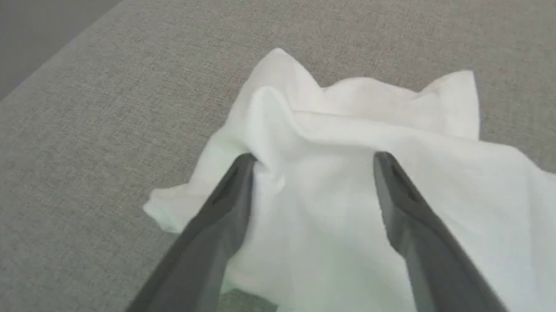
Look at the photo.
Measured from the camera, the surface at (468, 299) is 6 centimeters away.
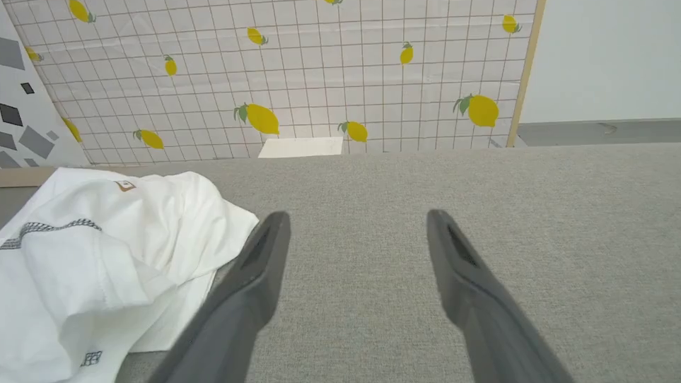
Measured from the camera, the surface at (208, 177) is 43 centimeters away.
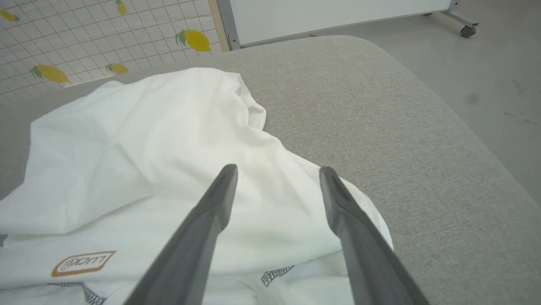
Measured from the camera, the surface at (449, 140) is 23 centimeters away.
